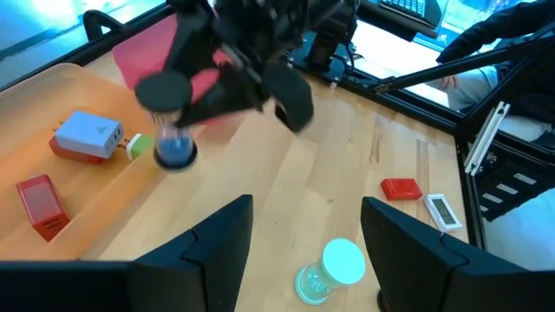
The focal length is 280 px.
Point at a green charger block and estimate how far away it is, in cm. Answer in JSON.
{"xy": [141, 139], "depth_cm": 37.7}
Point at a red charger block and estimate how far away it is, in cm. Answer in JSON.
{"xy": [48, 219], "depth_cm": 27.7}
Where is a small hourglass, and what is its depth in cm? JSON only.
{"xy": [338, 269], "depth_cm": 26.4}
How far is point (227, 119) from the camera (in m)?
0.49
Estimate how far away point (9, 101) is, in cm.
33.1
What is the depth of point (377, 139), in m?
0.56
